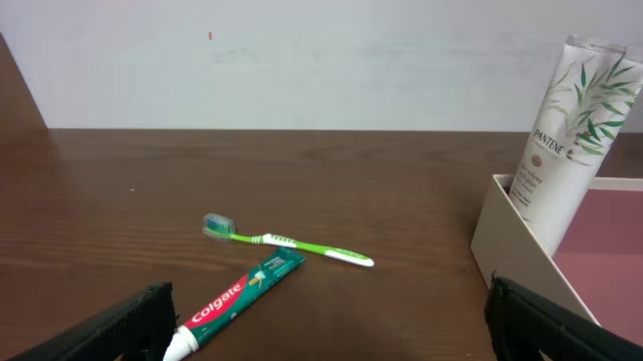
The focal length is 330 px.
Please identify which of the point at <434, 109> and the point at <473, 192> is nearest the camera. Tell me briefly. Going with the point at <473, 192>.
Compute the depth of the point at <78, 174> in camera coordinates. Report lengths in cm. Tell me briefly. Roughly 48.7 cm from the viewpoint.
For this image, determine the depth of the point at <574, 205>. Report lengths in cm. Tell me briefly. Roughly 24.0 cm.
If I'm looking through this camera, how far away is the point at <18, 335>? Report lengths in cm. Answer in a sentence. That's 26.7 cm.
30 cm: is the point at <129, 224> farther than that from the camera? Yes
